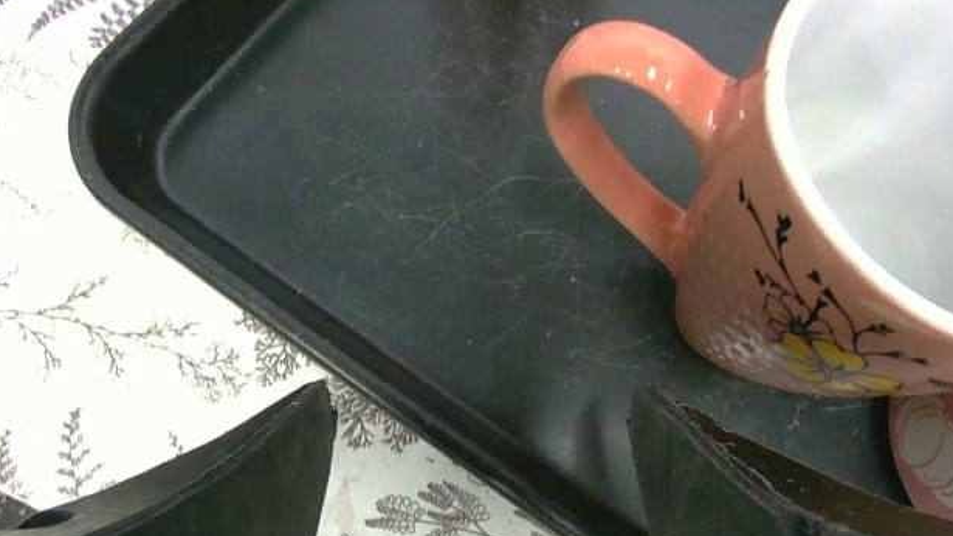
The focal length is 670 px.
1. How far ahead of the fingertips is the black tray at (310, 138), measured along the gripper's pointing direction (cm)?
10.2 cm
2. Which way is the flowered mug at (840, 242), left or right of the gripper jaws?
right
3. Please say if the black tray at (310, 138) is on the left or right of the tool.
left
